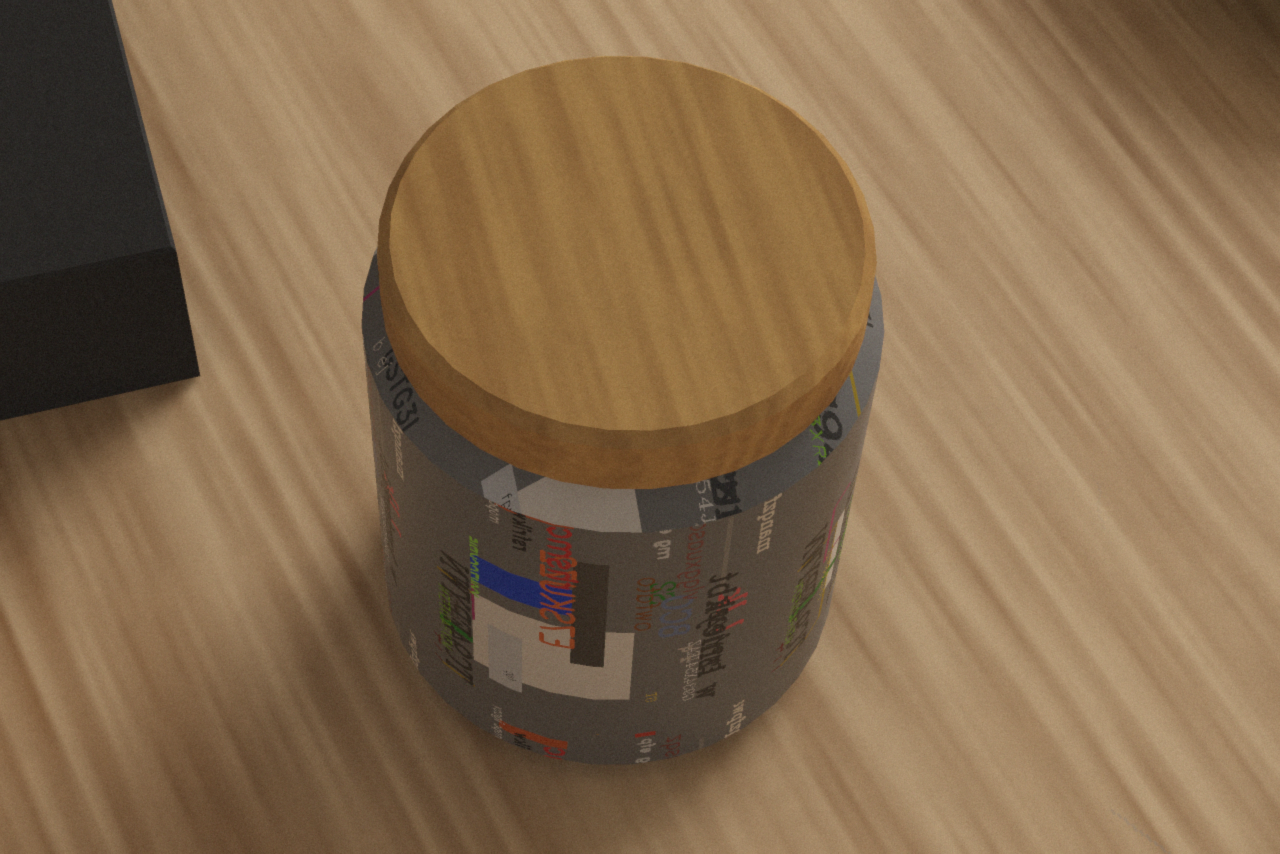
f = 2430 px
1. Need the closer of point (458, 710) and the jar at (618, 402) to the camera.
Closer: the jar at (618, 402)
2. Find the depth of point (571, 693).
Around 417mm.
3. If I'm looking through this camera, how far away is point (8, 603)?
Looks like 459mm.
